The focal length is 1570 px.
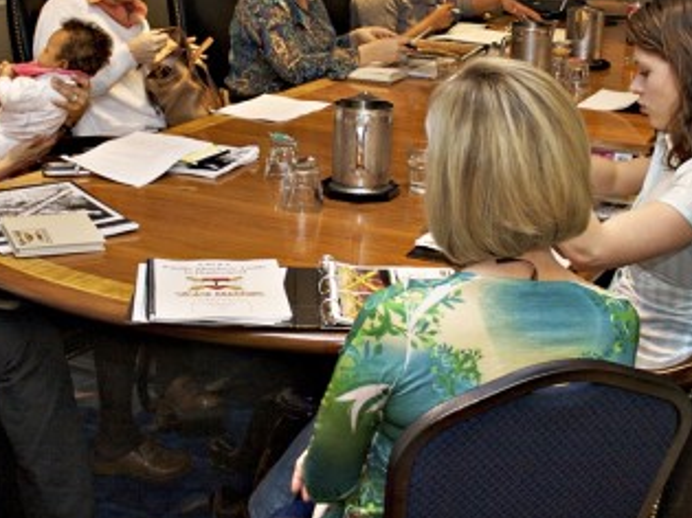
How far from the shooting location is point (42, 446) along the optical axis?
266 centimetres

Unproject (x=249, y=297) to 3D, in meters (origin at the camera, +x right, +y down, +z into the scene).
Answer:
(-0.15, 0.06, 2.45)

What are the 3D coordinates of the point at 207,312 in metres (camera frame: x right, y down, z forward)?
(-0.21, 0.08, 2.37)

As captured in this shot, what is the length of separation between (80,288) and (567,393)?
39.9 inches

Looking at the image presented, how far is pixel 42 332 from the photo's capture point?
2731 millimetres

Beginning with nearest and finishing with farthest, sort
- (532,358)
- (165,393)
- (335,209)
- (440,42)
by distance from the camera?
(532,358) → (335,209) → (165,393) → (440,42)

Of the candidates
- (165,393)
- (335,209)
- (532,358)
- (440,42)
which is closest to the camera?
(532,358)

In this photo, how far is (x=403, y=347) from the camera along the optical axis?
5.96 feet

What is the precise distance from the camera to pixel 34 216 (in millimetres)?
2797

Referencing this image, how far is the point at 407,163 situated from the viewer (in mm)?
3289

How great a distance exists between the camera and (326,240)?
278 cm

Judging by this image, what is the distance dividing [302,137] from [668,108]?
1.12 metres

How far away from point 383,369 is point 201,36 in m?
3.00

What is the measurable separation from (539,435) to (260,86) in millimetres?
2777

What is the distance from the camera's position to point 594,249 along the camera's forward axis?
2.50 meters

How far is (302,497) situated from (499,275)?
45cm

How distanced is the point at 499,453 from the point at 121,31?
8.24ft

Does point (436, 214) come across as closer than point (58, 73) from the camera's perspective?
Yes

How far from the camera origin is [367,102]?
3.08m

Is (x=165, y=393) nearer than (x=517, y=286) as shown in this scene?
No

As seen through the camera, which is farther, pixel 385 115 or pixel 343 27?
pixel 343 27

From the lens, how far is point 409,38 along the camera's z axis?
15.6 ft

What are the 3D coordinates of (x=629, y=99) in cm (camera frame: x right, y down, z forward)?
(74, -42, 414)
